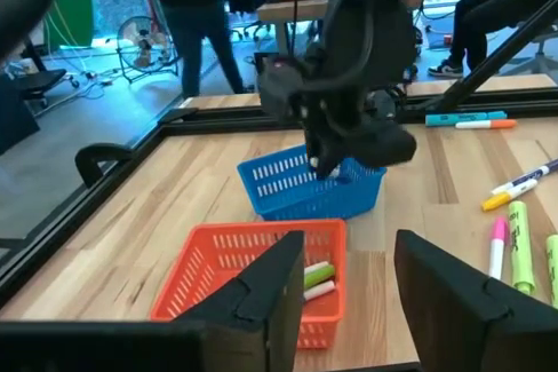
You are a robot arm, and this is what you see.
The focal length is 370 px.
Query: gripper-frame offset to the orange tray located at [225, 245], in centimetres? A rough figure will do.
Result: 10 left, 13 down, 24 forward
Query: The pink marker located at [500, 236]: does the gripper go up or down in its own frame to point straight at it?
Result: down
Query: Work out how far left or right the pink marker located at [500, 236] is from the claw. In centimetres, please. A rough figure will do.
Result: 17 right
